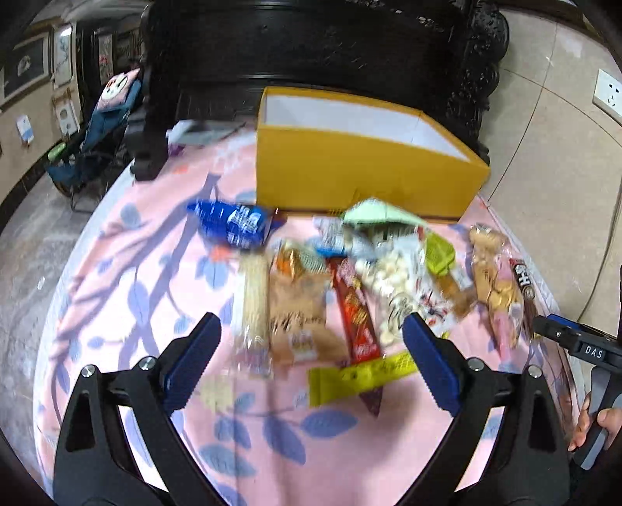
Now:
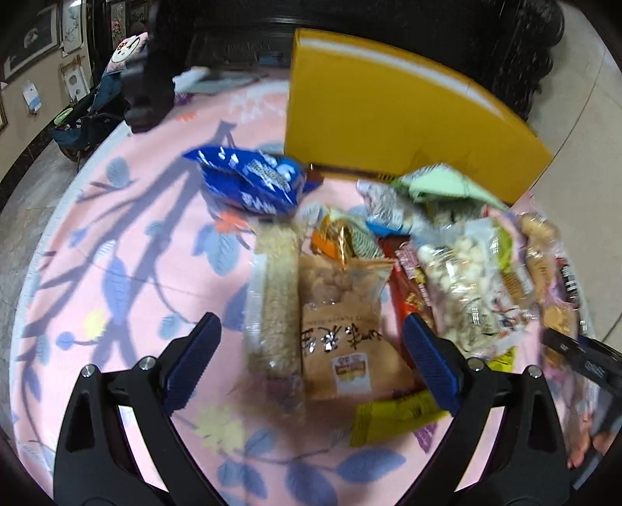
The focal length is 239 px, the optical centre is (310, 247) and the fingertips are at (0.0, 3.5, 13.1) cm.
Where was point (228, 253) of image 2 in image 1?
[220, 274]
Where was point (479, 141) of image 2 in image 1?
[409, 173]
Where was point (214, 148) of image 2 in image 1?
[206, 203]
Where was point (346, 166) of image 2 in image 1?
[304, 206]
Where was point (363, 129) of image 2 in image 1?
[311, 179]
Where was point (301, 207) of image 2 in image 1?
[270, 240]
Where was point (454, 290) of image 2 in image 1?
[383, 291]
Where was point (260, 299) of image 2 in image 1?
[242, 302]
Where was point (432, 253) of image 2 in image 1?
[364, 265]
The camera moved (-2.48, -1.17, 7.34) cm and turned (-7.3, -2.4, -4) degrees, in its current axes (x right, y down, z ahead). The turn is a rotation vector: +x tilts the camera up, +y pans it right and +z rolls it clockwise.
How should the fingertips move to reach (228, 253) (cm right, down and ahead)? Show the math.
In image 1: (220, 274)
Lens distortion: too large to triangulate
Depth ≈ 16.5 cm
Right of the camera ≈ -5.9 cm
Down from the camera ≈ 0.4 cm
Offset = (right, down, depth) - fingertips = (-5.9, 0.4, 16.5) - (0.0, 3.5, 13.1) = (-5.9, -3.1, 3.4) cm
Would the fingertips close on that exact spot? no
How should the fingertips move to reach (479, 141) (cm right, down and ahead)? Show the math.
In image 1: (409, 173)
Lens distortion: too large to triangulate
Depth ≈ 17.0 cm
Right of the camera ≈ 16.3 cm
Down from the camera ≈ -10.2 cm
Offset = (right, down, depth) - fingertips = (16.3, -10.2, 17.0) - (0.0, 3.5, 13.1) = (16.3, -13.7, 3.9) cm
Would the fingertips close on that exact spot? no
